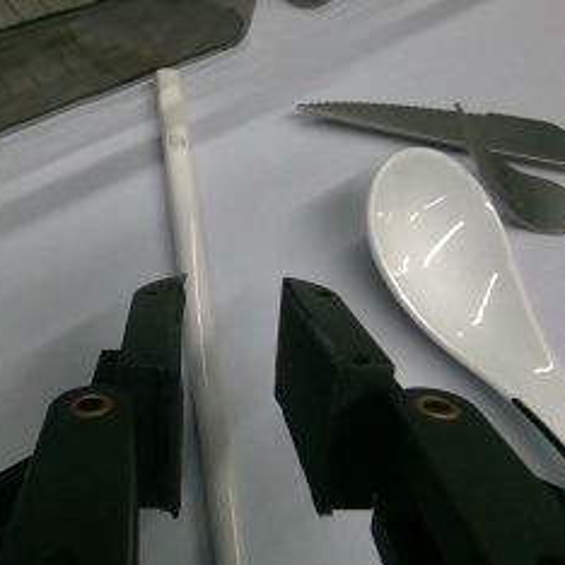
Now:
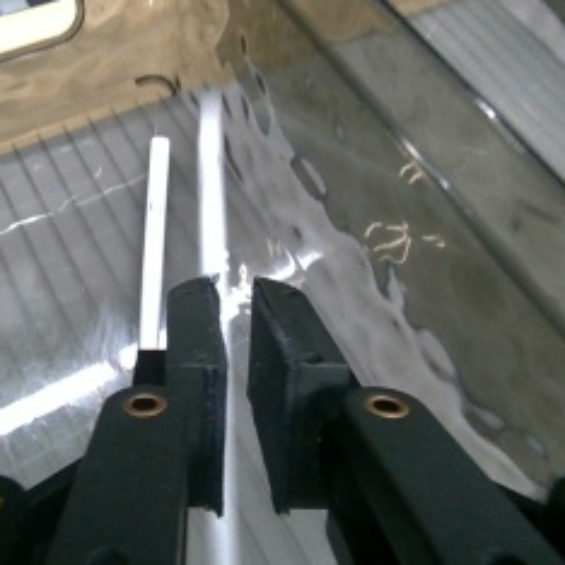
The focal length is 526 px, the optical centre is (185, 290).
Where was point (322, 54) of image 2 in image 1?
out of view
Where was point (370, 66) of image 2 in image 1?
out of view
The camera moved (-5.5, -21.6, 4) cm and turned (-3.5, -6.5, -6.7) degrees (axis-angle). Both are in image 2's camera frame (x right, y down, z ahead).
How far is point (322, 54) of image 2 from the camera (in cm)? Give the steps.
Match in image 1: out of view, so can't triangulate
Estimated depth ~ 14.0 cm
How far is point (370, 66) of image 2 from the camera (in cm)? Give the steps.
Match in image 1: out of view, so can't triangulate
Estimated depth ~ 14.7 cm
